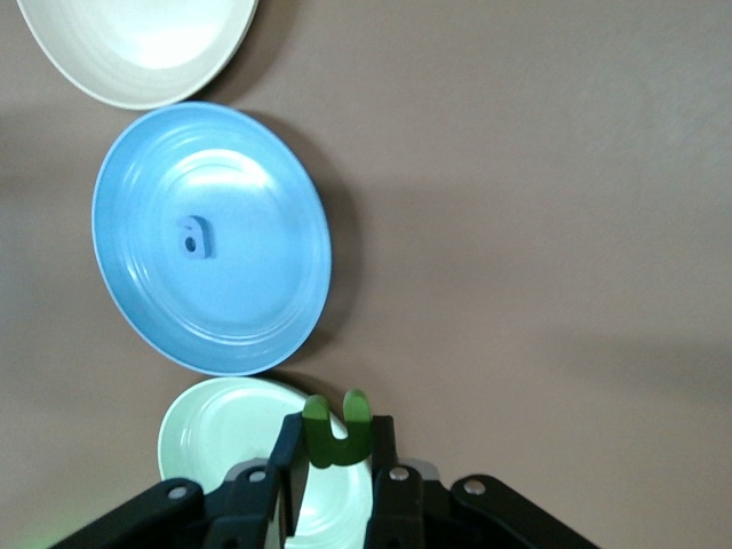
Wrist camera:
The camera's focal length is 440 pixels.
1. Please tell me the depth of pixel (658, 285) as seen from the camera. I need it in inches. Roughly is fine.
10 in
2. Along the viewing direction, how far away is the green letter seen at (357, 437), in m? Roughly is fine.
0.15 m
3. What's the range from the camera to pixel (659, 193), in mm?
251 mm
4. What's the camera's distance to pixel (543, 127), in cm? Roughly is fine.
26 cm
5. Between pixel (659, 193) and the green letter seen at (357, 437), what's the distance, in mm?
223 mm
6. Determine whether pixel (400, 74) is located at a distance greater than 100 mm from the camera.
yes
